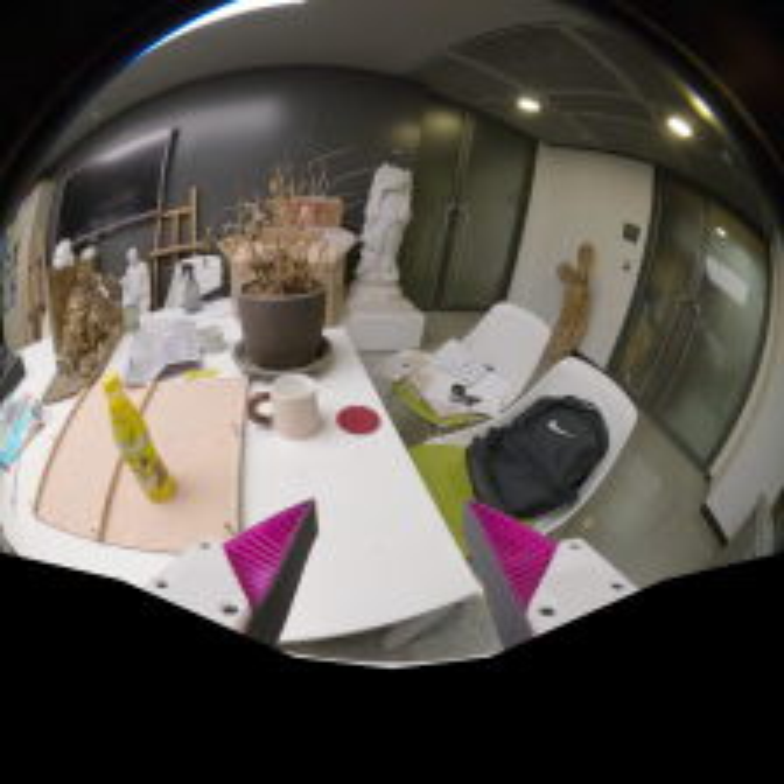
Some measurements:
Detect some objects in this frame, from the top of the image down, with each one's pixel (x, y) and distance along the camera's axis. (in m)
1. white statue: [386, 215], 2.095 m
2. wooden easel: [194, 246], 1.913 m
3. cardboard box: [337, 295], 1.003 m
4. brown sculpture: [572, 323], 2.905 m
5. white chair: [512, 341], 1.321 m
6. white chair: [572, 376], 0.927 m
7. white mug: [295, 397], 0.590 m
8. red round coaster: [355, 418], 0.640 m
9. black backpack: [530, 467], 0.813 m

